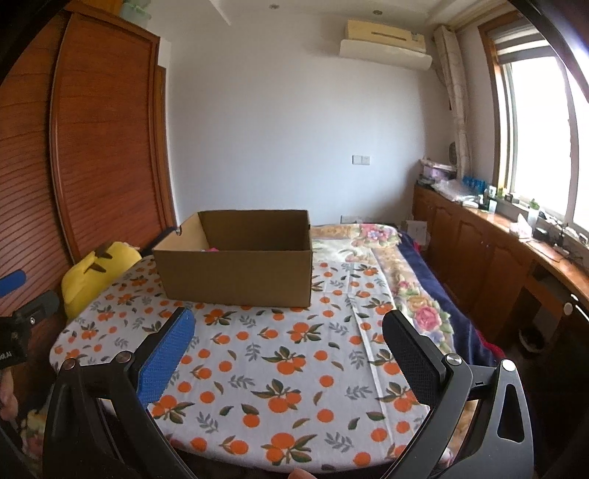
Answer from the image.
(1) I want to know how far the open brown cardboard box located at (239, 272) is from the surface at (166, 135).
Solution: Roughly 2.34 metres
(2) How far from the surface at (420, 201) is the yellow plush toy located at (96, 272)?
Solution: Roughly 2.43 metres
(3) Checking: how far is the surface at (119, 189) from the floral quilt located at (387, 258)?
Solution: Roughly 1.42 metres
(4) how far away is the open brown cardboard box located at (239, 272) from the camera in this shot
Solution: Roughly 0.39 metres
